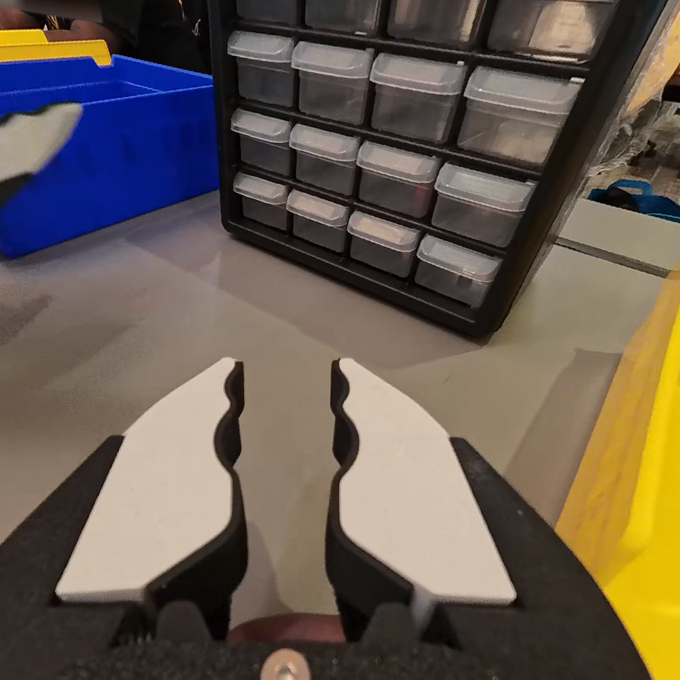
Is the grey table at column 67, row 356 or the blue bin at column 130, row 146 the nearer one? grey table
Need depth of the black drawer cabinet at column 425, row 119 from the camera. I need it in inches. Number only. 11.2
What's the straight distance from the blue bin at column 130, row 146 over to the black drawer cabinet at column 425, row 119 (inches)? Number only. 10.4
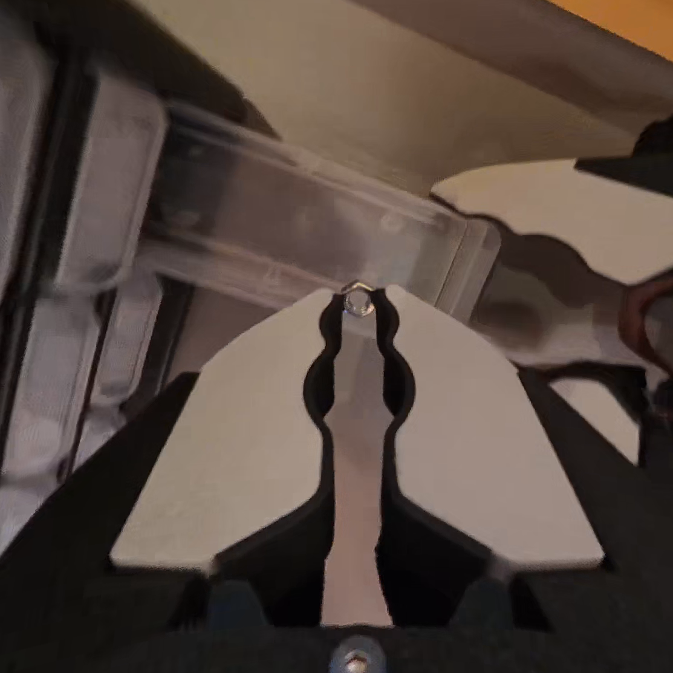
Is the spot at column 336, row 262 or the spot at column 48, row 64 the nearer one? spot at column 48, row 64
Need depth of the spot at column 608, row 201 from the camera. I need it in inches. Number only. 5.5
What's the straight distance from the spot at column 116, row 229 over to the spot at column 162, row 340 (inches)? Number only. 4.0
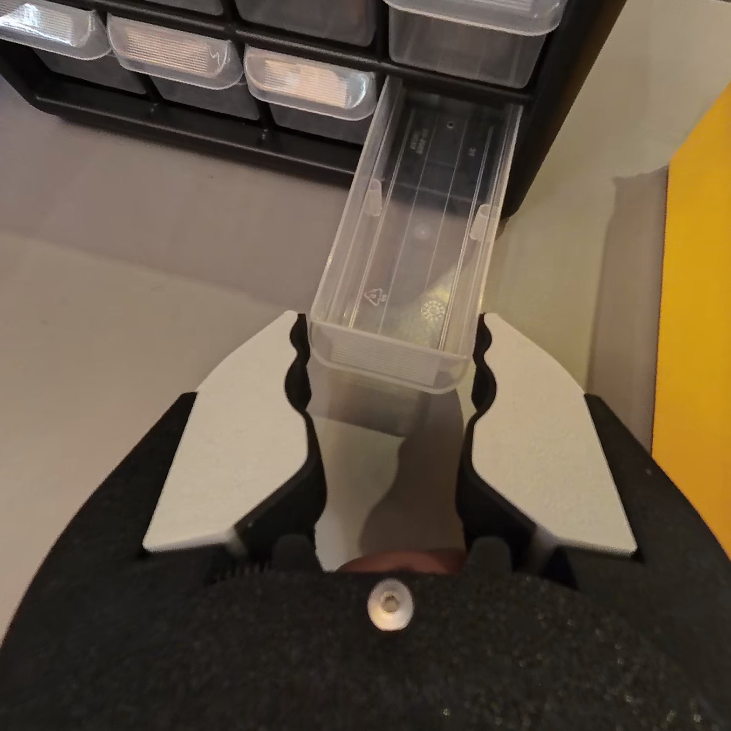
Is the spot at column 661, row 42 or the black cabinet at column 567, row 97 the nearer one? black cabinet at column 567, row 97
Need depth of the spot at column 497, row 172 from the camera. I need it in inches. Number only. 5.4
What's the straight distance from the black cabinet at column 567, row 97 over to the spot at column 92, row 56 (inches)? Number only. 7.8
